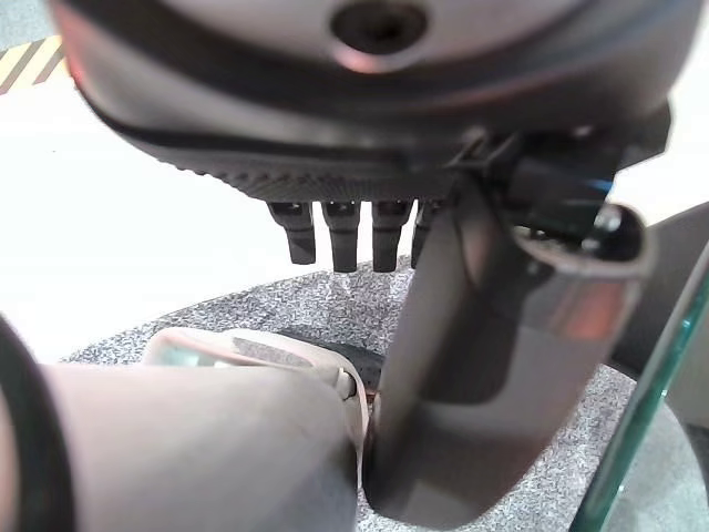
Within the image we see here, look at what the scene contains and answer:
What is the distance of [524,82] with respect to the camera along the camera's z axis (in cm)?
4.7

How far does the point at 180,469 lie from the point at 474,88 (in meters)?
0.088

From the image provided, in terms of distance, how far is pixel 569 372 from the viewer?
0.062m

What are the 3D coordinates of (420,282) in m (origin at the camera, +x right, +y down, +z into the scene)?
(0.011, 0.000, 0.075)

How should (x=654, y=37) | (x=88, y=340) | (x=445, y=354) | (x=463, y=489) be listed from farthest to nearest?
(x=88, y=340) → (x=463, y=489) → (x=445, y=354) → (x=654, y=37)

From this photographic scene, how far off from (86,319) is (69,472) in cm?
54.6

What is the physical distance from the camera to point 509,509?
502 mm

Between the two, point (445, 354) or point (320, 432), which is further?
point (320, 432)

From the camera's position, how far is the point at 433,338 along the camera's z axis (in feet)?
0.224

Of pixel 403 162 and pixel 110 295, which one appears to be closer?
pixel 403 162

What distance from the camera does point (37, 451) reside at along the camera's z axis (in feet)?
0.191

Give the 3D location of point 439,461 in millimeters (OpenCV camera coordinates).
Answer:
(17, 44, 82)

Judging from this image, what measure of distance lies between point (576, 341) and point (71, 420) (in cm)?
9.4

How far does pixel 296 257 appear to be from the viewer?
0.549 ft

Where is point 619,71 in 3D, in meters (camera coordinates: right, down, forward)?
(0.034, -0.028, 0.045)

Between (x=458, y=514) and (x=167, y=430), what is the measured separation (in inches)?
3.13

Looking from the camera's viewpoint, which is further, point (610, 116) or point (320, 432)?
point (320, 432)

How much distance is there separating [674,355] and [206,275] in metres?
0.515

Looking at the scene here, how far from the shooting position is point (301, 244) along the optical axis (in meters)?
0.157

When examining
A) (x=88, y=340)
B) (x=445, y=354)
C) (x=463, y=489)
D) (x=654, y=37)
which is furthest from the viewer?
(x=88, y=340)

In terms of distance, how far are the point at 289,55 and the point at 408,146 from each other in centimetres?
2.3

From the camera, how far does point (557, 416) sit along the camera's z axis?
69mm

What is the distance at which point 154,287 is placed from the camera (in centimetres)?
48.8
